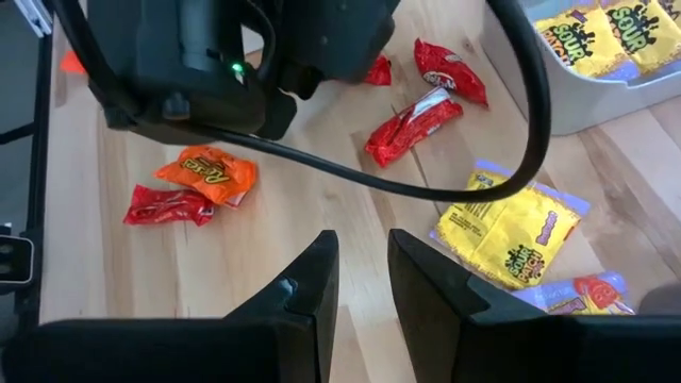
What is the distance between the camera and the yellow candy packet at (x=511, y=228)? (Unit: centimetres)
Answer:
23.7 centimetres.
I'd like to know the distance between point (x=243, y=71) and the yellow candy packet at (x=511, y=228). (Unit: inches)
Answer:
Looks like 7.8 inches.
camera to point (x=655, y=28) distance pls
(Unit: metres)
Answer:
Approximately 0.245 metres.
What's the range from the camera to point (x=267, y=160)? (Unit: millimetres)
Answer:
Maybe 314 millimetres.
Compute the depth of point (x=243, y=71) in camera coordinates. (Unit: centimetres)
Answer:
14.4 centimetres from the camera.
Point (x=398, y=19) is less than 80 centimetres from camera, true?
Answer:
Yes.
